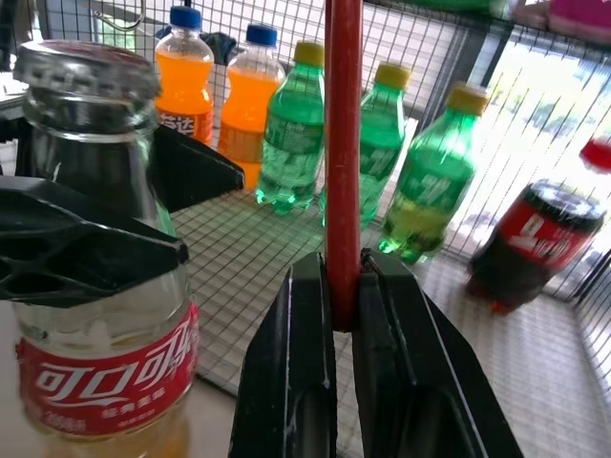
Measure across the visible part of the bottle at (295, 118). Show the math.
Actual size ≈ 15.7 cm
Edges: (283, 212), (306, 42)
Size in pixels = √((306 − 283)² + (212 − 42)²) = 172 px
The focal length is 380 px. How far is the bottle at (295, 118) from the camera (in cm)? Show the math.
Depth = focal length × actual size ÷ size in pixels = 380 × 15.7 ÷ 172 = 34.7 cm
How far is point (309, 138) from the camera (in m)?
0.339
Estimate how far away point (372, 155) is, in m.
0.331
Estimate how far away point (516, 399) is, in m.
0.255
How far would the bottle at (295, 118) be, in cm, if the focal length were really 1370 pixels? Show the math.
Depth = focal length × actual size ÷ size in pixels = 1370 × 15.7 ÷ 172 = 125.1 cm
